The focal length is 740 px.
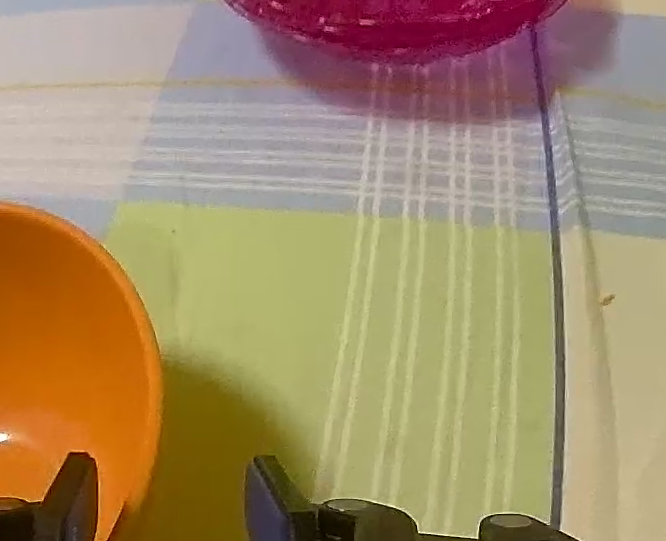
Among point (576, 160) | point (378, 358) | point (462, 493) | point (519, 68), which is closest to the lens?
point (462, 493)

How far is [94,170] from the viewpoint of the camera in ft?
1.048

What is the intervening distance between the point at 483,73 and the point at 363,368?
161mm

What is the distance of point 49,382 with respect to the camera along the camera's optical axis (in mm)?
197

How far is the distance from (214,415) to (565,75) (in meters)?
0.221

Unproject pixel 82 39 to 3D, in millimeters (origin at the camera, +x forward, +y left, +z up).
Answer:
(383, 133, 129)

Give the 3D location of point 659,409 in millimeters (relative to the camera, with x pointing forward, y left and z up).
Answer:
(232, -111, -44)

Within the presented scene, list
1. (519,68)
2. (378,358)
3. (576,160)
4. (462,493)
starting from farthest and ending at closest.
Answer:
(519,68)
(576,160)
(378,358)
(462,493)

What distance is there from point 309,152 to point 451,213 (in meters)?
0.067

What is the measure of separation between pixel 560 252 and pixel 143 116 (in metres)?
0.196

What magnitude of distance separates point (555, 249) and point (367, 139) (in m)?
0.094

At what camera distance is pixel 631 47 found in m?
0.339

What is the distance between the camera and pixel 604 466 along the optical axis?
0.732 feet

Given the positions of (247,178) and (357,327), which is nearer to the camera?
(357,327)

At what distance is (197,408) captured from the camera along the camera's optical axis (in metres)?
0.248

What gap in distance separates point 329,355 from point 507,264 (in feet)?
0.246

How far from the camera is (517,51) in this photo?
344 mm

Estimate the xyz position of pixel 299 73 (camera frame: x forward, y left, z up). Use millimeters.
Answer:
(347, 14, 93)

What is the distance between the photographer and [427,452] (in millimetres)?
232

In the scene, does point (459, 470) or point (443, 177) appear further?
point (443, 177)

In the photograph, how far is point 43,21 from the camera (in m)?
0.399

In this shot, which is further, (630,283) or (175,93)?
(175,93)

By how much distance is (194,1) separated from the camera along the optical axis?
393mm
